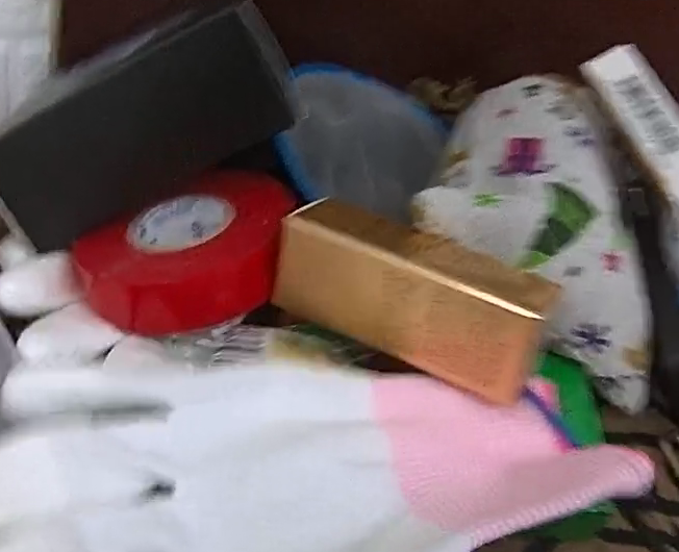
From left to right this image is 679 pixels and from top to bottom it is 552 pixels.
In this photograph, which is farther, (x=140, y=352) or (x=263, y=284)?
(x=263, y=284)

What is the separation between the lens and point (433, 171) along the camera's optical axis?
306 millimetres

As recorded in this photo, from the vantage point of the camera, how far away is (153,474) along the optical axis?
174 mm

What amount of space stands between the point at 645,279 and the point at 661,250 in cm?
1.5

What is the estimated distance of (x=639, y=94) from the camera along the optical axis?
0.866 ft

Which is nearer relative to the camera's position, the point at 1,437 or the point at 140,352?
the point at 1,437

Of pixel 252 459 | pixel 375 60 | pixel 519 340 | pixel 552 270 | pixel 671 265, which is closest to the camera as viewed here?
pixel 252 459

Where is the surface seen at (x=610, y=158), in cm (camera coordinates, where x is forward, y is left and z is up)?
(27.2, -9.8, 4.5)

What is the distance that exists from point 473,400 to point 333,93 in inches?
5.61

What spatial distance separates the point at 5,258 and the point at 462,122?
174 millimetres

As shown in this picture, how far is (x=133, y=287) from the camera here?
9.11 inches

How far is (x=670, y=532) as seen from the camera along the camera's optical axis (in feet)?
0.76

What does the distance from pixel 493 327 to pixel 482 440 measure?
3.2 cm

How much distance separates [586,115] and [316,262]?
12.7 cm

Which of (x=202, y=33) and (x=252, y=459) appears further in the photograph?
(x=202, y=33)

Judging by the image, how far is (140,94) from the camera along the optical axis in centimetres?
23.3

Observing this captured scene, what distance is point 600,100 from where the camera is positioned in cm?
29.5

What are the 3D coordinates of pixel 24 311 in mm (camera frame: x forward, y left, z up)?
(234, 100, -9)

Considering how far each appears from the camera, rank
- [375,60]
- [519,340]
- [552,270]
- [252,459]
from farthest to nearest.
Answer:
1. [375,60]
2. [552,270]
3. [519,340]
4. [252,459]

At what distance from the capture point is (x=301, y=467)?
178 millimetres

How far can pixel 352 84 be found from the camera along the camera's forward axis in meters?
0.31

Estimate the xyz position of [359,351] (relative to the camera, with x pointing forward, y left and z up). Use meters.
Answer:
(0.234, -0.006, -0.023)

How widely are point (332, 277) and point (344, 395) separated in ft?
0.13
